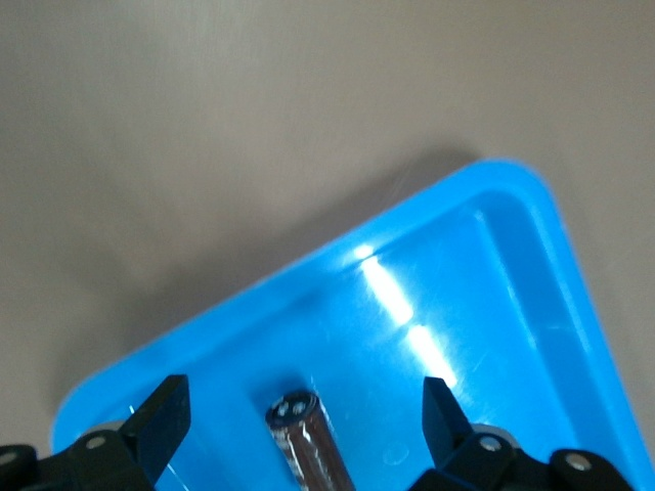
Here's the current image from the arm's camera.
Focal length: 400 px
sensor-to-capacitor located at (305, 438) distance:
7.5 in.
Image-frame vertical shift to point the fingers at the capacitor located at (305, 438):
Down.
